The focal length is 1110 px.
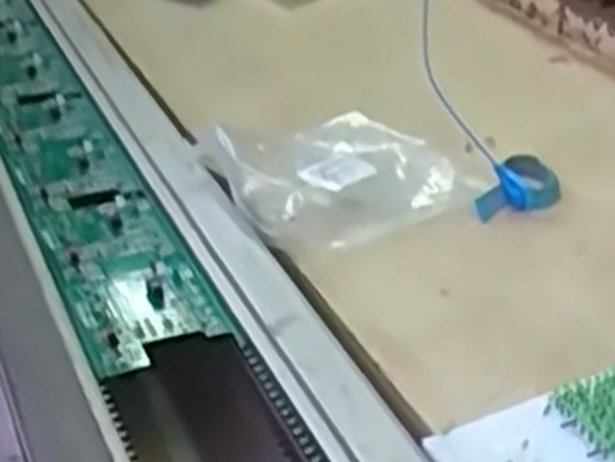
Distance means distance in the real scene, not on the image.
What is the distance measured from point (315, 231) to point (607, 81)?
0.397m

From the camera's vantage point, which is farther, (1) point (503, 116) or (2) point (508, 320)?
(1) point (503, 116)

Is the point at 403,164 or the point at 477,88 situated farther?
the point at 477,88

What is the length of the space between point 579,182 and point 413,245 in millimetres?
159

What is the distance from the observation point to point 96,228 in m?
0.899

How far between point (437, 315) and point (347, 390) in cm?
11.8

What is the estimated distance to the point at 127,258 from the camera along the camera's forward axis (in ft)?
2.820

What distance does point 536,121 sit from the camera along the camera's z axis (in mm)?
1048

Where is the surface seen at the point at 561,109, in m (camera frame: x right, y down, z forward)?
(0.243, -0.116, 1.054)

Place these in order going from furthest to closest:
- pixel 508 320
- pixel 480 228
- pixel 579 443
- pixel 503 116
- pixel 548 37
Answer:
1. pixel 548 37
2. pixel 503 116
3. pixel 480 228
4. pixel 508 320
5. pixel 579 443

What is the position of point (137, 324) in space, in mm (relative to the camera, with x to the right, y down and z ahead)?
(-115, 64, 762)

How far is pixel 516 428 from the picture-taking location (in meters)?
0.635

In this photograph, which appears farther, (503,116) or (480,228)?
(503,116)

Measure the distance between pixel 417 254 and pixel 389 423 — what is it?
0.211 meters

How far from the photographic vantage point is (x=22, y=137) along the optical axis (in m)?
1.056

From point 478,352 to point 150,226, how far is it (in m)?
0.311

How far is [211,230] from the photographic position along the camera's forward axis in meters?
0.928

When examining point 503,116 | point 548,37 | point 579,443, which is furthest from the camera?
point 548,37

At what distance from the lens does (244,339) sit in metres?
0.750

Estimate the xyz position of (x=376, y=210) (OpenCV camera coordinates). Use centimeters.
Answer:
(5.6, -1.6, 89.2)

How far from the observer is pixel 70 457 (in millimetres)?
648

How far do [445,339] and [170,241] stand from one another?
10.34 inches

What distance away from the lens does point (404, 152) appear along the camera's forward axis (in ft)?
3.091
